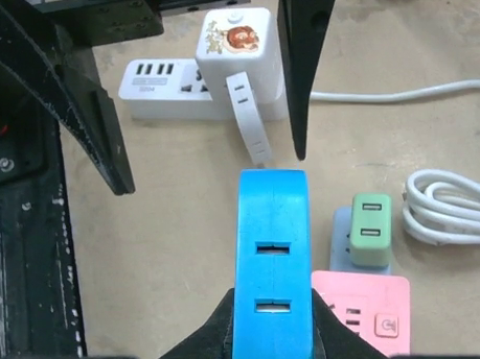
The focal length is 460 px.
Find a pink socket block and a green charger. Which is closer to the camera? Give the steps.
Pink socket block: at (365, 296), depth: about 26.0 cm
Green charger: at (371, 205), depth: about 29.8 cm
Depths: 26.0 < 29.8
Closer to the camera: pink socket block
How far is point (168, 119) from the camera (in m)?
0.443
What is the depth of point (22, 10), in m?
0.168
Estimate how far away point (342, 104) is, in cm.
42.1
